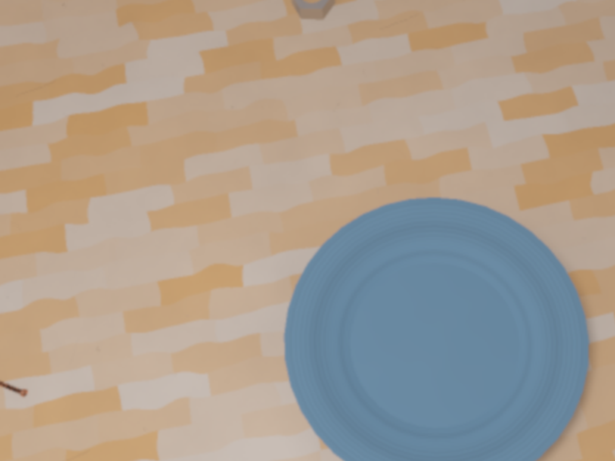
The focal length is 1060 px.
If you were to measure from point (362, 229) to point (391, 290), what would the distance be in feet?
0.134

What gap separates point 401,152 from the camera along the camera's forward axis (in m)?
0.663

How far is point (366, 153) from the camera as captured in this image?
66.4cm

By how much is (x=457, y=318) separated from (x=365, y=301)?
0.182ft

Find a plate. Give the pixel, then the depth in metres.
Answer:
(435,345), 0.613 metres

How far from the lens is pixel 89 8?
2.353 ft

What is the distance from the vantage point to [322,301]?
62.0 cm

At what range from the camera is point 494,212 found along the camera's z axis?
2.059 feet

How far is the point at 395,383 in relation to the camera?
0.607 m

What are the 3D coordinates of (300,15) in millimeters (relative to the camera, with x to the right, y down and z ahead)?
(-5, -143, 700)

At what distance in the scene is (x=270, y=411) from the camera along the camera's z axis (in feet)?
2.004

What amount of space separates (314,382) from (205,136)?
17.8 centimetres

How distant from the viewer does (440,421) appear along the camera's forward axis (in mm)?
598

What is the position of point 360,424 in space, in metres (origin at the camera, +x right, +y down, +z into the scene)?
(0.030, 0.109, 0.594)
